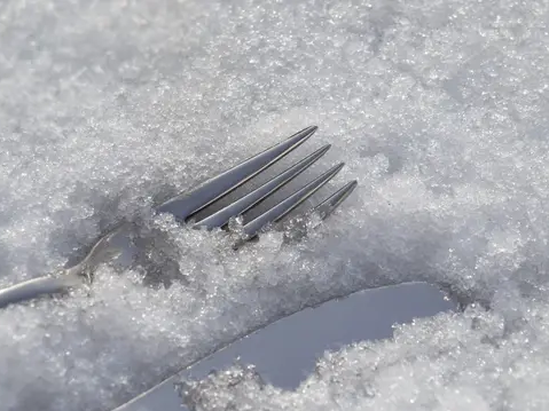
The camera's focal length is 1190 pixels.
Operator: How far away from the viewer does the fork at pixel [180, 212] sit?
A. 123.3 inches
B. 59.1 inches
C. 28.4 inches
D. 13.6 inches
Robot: D
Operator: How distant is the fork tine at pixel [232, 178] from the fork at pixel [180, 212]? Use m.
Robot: 0.019 meters
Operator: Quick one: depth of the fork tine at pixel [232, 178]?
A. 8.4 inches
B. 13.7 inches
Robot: B
